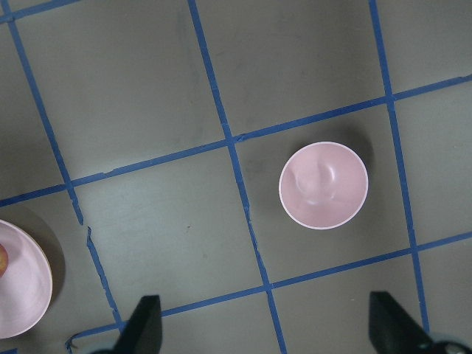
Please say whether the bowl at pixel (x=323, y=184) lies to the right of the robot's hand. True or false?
true
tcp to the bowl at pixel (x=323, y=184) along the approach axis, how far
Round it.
35 cm
